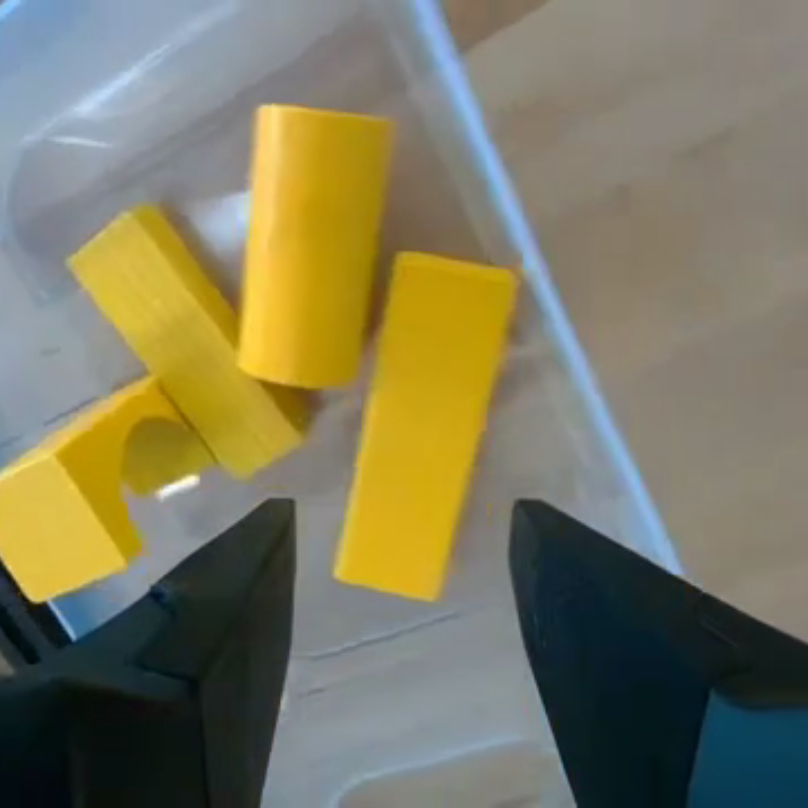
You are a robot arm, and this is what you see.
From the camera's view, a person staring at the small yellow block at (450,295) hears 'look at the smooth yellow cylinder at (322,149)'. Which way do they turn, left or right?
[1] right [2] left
2
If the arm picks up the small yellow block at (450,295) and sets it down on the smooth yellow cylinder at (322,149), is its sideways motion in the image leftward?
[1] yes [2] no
1
